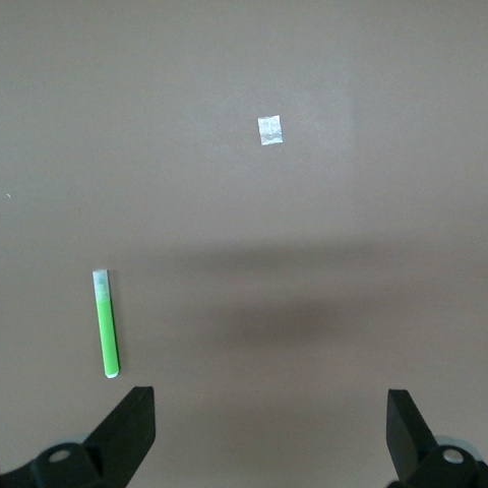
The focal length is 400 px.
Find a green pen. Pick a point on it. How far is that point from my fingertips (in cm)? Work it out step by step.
Where the fingertips would meet: at (272, 397), depth ~ 16.4 cm
Green pen: at (101, 275), depth ~ 45.7 cm
Ahead = object depth - fingertip depth = 45.7 - 16.4 = 29.3 cm
Right of the fingertips ~ -21.8 cm
Down from the fingertips ~ -3.1 cm
Straight-line distance = sqrt(ahead**2 + right**2 + down**2) = sqrt(29.3**2 + (-21.8)**2 + (-3.1)**2) = 36.7 cm
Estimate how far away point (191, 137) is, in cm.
43.4
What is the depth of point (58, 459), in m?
0.10
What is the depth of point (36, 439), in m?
0.49
